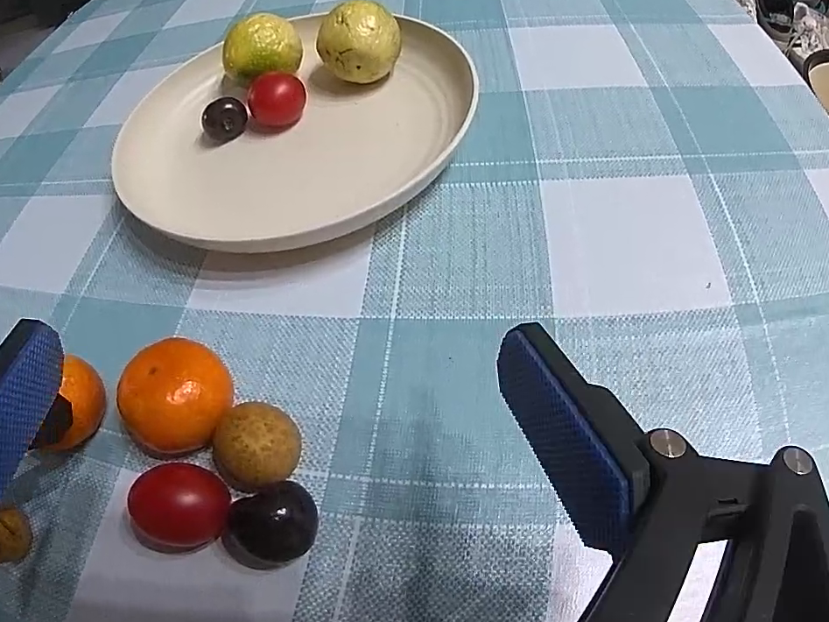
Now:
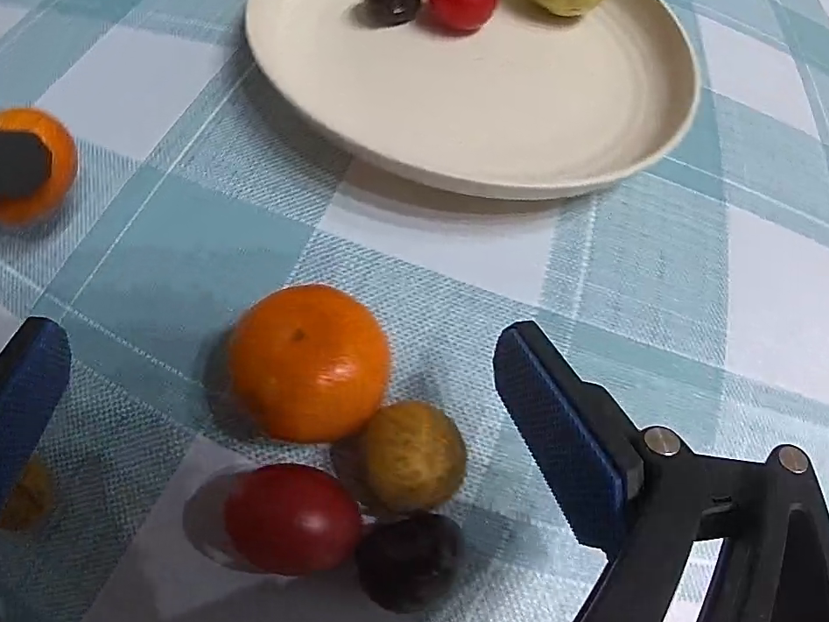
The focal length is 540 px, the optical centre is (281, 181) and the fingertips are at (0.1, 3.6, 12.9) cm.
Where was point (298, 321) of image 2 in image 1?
[153, 361]
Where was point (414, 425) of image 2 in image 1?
[244, 414]
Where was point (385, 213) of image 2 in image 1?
[234, 283]
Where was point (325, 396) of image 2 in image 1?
[178, 407]
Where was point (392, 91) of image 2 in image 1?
[231, 191]
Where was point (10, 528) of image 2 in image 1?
[1, 559]
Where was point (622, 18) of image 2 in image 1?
[423, 64]
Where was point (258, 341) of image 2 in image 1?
[131, 382]
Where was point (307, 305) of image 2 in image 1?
[160, 352]
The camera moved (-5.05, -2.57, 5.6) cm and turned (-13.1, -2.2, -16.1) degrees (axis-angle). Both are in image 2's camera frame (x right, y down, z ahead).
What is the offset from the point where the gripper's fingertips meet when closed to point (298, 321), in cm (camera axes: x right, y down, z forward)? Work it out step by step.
Same point in image 1: (153, 361)
Lens distortion: too large to triangulate
Estimated depth: about 12.5 cm
Right of the camera = (x - centre x) * depth / focal length = (298 - 281) * 12.5 / 540 = 0.4 cm
Down from the camera = (y - centre y) * depth / focal length = (321 - 181) * 12.5 / 540 = 3.2 cm
Offset = (right, down, depth) - fingertips = (0.4, 3.2, 12.5) - (0.1, 3.6, 12.9) = (0.3, -0.4, -0.4) cm
Between the fingers? yes
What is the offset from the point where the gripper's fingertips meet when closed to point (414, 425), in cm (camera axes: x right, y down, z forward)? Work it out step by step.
Same point in image 1: (244, 414)
Lens distortion: too large to triangulate
Estimated depth: about 11.2 cm
Right of the camera: about 3.0 cm
Down from the camera: about 5.6 cm
Offset = (right, down, depth) - fingertips = (3.0, 5.6, 11.2) - (0.1, 3.6, 12.9) = (2.9, 2.0, -1.7) cm
Between the fingers? maybe
